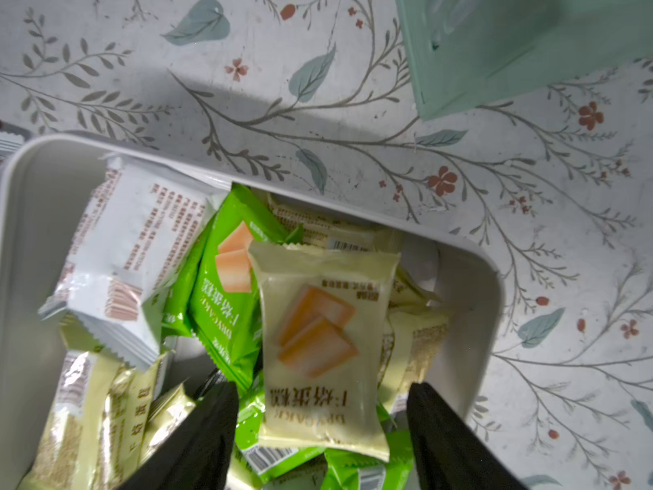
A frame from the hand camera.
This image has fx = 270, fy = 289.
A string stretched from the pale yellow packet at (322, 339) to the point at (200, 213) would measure 0.071m.
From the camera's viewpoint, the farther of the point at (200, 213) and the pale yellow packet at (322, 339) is the point at (200, 213).
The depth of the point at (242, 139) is 0.150m.
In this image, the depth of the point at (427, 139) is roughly 0.155m.
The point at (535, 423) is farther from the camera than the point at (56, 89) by 0.042m.
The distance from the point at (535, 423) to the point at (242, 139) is 0.248m.
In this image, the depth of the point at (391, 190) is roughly 0.157m.
